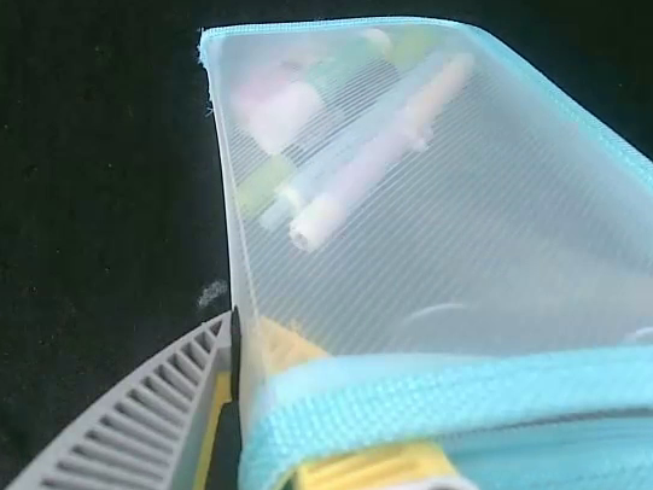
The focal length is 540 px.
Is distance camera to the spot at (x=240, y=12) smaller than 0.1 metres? no
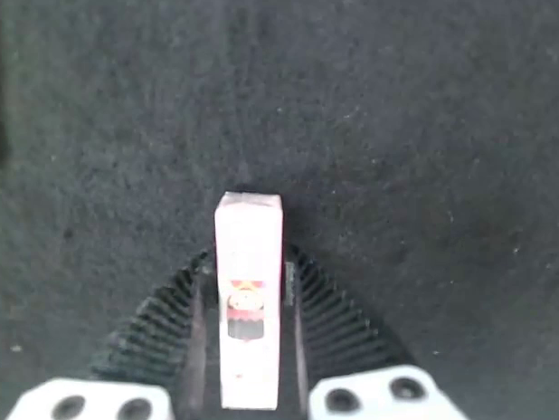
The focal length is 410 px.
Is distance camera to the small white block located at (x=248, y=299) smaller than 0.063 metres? no
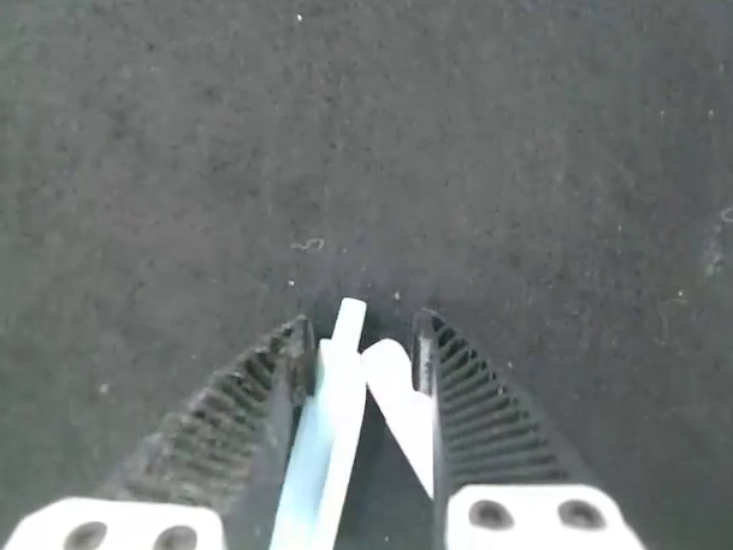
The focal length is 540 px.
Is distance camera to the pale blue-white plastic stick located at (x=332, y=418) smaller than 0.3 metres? yes
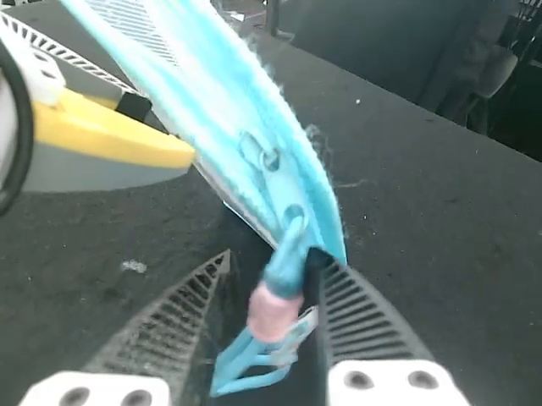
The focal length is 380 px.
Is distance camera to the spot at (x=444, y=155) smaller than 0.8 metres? yes
